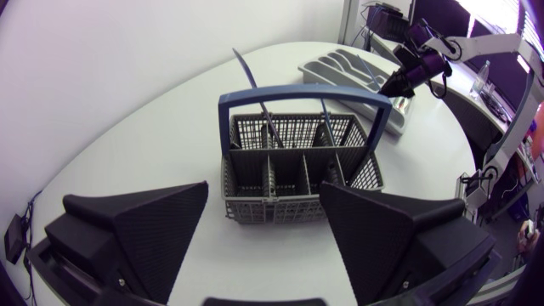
So how far away from us is the spot at (341, 260) in this picture?
It's 10.1 inches away.

Length of the straight line joining the spot at (219, 232) and the spot at (259, 222)?
About 2.9 inches, straight-line.

Is the spot at (132, 121) further away from the camera than the spot at (219, 232)? Write 1 for yes and 0 for no.
1

How far is the spot at (270, 27) located from the spot at (340, 259)?
roughly 34.2 inches

I want to know how far the spot at (259, 222) is from the camera.
It's 11.8 inches away.

Estimate how far from the lens the spot at (340, 259) is.
About 10.2 inches.

Estimate how far from the lens the spot at (270, 27) is.
It's 30.0 inches away.

